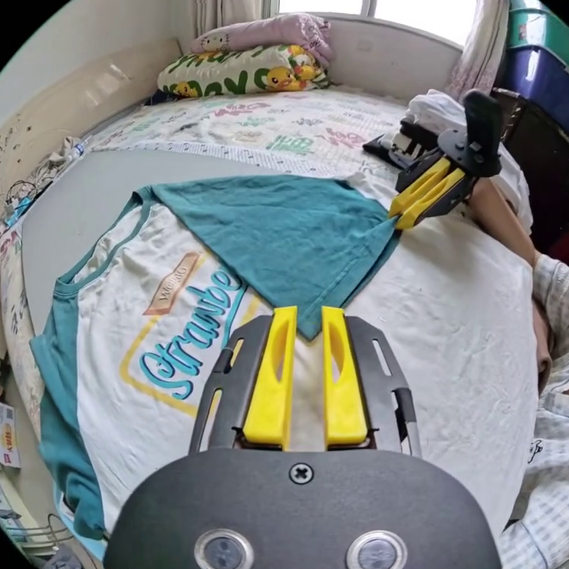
Which is at a greater distance from the camera, the spot at (341, 288) or the spot at (388, 205)?
Answer: the spot at (388, 205)
Tell which is farther away: the spot at (200, 165) or the spot at (158, 453).
Answer: the spot at (200, 165)
Looking at this photo, what's the depth of the spot at (142, 358)?
Answer: approx. 21.8 cm
More than 10 cm between the camera and the spot at (399, 311)? (yes/no)
Answer: yes
Not the pixel distance, the real one: how far is the spot at (200, 165) from the spot at (399, 311)?
Answer: approx. 51.3 cm
